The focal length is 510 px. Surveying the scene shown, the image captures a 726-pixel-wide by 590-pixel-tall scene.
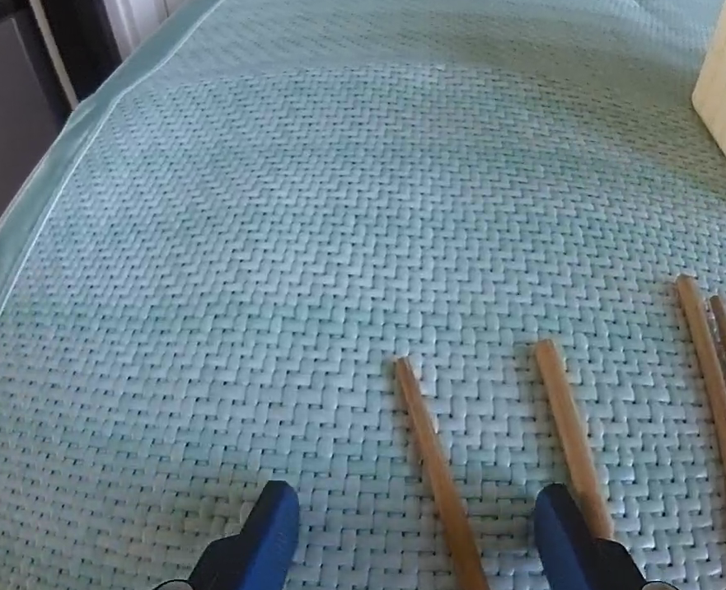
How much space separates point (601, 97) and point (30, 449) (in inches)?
11.59

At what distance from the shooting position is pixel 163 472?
0.418 ft

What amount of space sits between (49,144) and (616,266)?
2.852ft

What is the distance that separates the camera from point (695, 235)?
0.168 meters

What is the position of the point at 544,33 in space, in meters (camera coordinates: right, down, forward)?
(0.112, -0.176, 0.289)

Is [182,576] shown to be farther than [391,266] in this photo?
No

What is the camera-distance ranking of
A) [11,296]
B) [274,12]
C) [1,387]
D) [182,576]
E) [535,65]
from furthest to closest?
1. [274,12]
2. [535,65]
3. [11,296]
4. [1,387]
5. [182,576]

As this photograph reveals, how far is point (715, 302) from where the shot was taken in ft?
0.471

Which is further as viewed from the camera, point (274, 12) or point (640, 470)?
point (274, 12)

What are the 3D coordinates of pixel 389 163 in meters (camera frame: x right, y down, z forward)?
(0.010, -0.053, 0.202)

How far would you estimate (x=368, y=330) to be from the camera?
0.151 m

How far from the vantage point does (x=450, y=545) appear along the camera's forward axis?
10.9 centimetres

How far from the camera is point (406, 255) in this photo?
16.9 cm

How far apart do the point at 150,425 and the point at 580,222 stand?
16.0cm

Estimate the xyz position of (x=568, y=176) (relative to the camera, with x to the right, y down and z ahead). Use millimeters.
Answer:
(82, -50, 192)

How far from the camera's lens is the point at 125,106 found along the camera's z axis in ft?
0.857

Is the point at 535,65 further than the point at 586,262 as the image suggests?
Yes

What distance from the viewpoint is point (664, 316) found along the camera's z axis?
147 mm

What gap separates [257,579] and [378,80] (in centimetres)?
23.2

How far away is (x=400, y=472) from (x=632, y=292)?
0.097 m

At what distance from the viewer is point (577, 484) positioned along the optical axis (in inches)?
4.43

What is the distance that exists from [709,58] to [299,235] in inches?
9.17

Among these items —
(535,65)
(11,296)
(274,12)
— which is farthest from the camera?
(274,12)
